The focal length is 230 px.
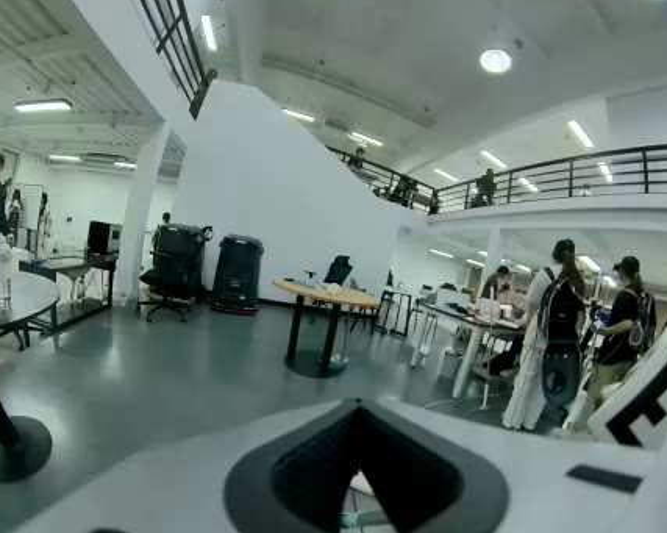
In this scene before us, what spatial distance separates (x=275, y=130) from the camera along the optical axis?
11.537 ft

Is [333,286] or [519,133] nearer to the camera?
[333,286]

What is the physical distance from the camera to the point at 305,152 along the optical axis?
3736 mm

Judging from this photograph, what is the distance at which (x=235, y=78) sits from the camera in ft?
13.806

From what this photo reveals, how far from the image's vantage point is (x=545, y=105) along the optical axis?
2787 millimetres

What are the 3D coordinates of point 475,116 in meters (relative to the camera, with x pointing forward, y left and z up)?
(4.217, -3.026, 3.407)

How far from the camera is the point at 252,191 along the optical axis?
3.539 meters

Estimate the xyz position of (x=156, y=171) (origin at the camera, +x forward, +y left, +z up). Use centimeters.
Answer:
(251.7, 217.7, 118.5)

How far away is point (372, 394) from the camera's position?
5.680 feet

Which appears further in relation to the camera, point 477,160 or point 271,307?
point 477,160

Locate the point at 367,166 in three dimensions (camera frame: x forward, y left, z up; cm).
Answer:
(587.6, -85.0, 261.5)

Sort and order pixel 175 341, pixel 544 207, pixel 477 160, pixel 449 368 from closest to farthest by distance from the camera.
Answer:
pixel 175 341 → pixel 449 368 → pixel 544 207 → pixel 477 160

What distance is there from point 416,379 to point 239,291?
2.383 m

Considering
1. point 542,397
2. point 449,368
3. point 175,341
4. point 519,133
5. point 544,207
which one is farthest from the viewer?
point 519,133

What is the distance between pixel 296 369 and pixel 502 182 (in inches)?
207.28

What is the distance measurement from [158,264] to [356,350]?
2.504 m

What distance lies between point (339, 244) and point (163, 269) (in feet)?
8.851

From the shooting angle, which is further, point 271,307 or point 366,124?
point 366,124

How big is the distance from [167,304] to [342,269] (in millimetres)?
2608

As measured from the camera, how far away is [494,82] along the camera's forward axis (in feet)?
10.459

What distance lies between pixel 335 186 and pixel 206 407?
3644 millimetres

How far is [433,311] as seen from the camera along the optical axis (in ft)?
7.709

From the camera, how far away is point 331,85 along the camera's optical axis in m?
4.960
